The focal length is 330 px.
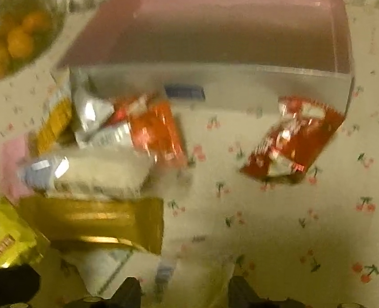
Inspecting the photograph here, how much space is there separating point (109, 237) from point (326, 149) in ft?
0.526

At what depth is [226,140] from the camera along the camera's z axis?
0.249 meters

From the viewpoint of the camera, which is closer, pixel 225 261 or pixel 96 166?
pixel 225 261

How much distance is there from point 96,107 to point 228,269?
0.488ft

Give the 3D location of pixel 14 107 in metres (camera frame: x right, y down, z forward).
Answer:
(-0.203, -0.060, 0.354)

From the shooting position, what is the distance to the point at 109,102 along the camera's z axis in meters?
0.246

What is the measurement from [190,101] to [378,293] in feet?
0.642

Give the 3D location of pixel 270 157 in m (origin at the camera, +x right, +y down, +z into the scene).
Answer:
(0.050, 0.002, 0.202)

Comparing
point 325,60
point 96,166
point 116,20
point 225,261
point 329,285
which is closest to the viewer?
point 329,285

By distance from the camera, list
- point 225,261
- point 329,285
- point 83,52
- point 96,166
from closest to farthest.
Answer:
point 329,285 < point 225,261 < point 96,166 < point 83,52

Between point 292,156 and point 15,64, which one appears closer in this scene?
point 292,156

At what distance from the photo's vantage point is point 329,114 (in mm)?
206

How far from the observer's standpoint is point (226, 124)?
0.847 ft

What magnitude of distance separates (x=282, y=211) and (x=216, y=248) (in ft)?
0.159

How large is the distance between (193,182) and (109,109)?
83mm

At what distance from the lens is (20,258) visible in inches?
5.36

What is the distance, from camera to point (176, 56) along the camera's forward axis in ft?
1.080

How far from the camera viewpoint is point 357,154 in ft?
0.721

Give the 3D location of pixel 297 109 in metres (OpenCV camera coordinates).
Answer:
(0.072, -0.031, 0.216)

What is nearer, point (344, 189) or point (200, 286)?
point (200, 286)

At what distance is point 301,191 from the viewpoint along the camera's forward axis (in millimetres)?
211

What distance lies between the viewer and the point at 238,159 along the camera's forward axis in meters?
0.236

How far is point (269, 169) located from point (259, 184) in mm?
18
